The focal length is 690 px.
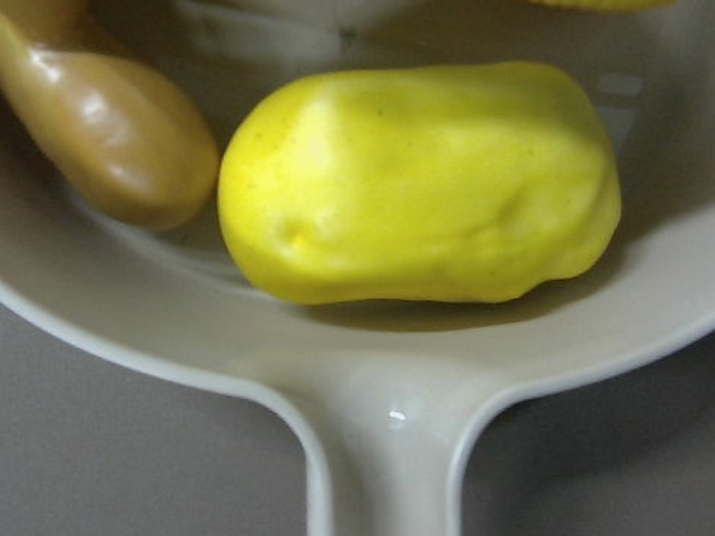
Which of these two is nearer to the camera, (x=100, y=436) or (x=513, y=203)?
(x=513, y=203)

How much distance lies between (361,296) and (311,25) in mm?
81

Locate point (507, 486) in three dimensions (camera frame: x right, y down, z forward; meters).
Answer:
(0.042, 0.061, 0.193)

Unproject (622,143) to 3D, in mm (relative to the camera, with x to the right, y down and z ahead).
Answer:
(77, -36, 201)

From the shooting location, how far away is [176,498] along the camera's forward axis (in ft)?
0.59

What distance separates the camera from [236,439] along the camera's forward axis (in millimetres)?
182

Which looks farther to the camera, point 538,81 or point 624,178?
point 624,178

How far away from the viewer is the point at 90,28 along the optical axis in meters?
0.15

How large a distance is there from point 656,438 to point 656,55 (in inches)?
4.33

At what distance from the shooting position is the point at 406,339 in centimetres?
16.9

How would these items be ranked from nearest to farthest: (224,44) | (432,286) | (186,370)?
(186,370) < (432,286) < (224,44)

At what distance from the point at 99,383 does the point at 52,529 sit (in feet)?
0.13

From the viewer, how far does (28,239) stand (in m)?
0.16

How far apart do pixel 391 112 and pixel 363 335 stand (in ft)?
0.18

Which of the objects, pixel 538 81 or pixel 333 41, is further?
pixel 333 41

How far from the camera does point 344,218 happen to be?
0.15 m

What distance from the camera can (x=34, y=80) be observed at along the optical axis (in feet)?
0.50

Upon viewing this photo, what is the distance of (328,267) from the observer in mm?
154

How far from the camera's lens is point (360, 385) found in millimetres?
152

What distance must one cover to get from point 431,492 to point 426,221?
0.06 metres

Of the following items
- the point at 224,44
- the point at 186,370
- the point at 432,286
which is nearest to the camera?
the point at 186,370

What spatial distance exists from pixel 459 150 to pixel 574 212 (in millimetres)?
32

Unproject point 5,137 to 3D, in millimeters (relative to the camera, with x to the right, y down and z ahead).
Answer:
(-88, -33, 168)
